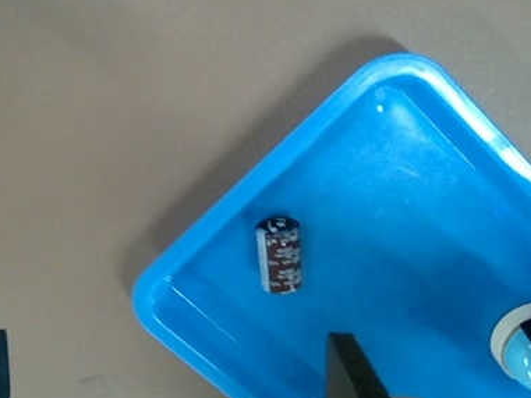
Set the gripper width for the dark cylindrical electrolytic capacitor @ (278, 235): how wide is it? Use centimetres. No need to be exact.
3 cm.

camera to the dark cylindrical electrolytic capacitor @ (278, 235) distance pls
1. 36 cm 2. 188 cm 3. 108 cm 4. 62 cm
1. 36 cm

The dark cylindrical electrolytic capacitor @ (278, 235) — how long is it?
1. 5 cm 2. 48 cm 3. 23 cm 4. 11 cm
1. 5 cm

